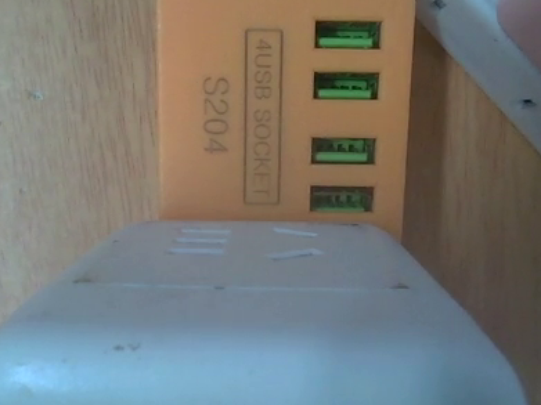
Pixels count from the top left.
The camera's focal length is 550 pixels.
how far is it the orange USB socket cube at (278, 105) to the surface at (473, 144)
(in inches)
Answer:
about 2 inches
how far is it the surface at (69, 47) to the surface at (188, 148)
(in inches)
Answer:
about 2 inches
how far is it the white socket cube at (241, 253) to the surface at (126, 191)
(in inches)
Answer:
about 2 inches
how far is it the surface at (67, 255) to the surface at (496, 125)
(in inches)
Answer:
about 4 inches
When you look at this picture and think about how far things are from the camera, which would you say is nearer, the surface at (101, 223) or the white socket cube at (241, 253)?
Answer:
the white socket cube at (241, 253)
Which is the more distant of the orange USB socket cube at (278, 105) and the surface at (473, 144)?
Answer:
the surface at (473, 144)
How far back from the lens is the surface at (188, 148) in inches?
Answer:
about 4 inches
